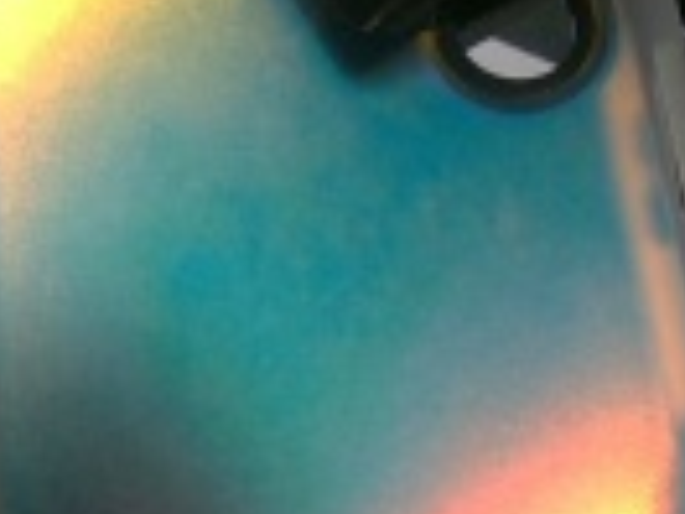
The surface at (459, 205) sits 9.9 cm from the camera.
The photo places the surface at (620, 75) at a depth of 10.4 cm.
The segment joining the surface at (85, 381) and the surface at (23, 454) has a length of 0.8 cm.
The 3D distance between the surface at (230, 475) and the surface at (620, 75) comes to 5.0 cm.
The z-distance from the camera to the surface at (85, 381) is 9.0 cm.
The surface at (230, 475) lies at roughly 8.7 cm from the camera.
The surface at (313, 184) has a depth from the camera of 9.9 cm.
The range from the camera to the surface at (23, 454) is 8.6 cm.
